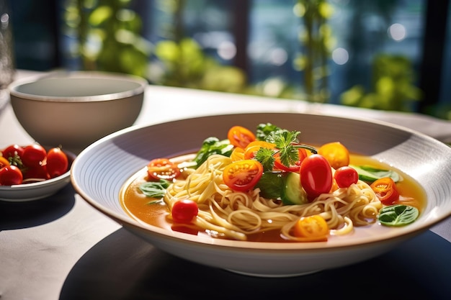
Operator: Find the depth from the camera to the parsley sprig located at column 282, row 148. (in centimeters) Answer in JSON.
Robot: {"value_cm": 59.5}
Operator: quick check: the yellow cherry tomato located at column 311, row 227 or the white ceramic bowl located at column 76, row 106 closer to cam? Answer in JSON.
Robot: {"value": "yellow cherry tomato"}
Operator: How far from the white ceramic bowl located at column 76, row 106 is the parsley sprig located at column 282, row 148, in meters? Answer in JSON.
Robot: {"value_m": 0.214}
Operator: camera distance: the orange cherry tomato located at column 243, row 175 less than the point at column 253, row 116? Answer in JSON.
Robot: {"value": true}
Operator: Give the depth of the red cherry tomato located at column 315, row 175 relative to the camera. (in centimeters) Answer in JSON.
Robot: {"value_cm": 57.2}
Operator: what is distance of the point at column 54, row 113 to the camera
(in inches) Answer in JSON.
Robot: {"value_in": 28.3}
